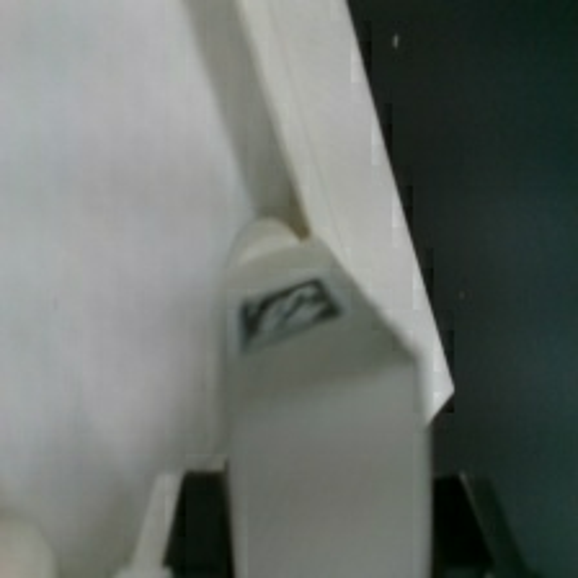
Find the distance between point (452, 199) and the camera. Roughly is fine. 16cm.
Not the pixel distance, the real one: how far is point (452, 199) from point (29, 218)? Roughly is fine. 15cm.
Is point (458, 73) more than 7cm from where the picture was taken? Return a boolean. True
hey which is further back, point (292, 78) or point (47, 378) Point (47, 378).
What's the camera-distance offset of point (442, 328) beyond point (29, 218)? Roughly is fine. 3cm.
If I'm looking through this camera, how far away is point (161, 256)? Roughly is fine. 14cm.
Roughly how far is point (292, 78) from point (47, 378) in the actual scene? Roughly is fine. 10cm.
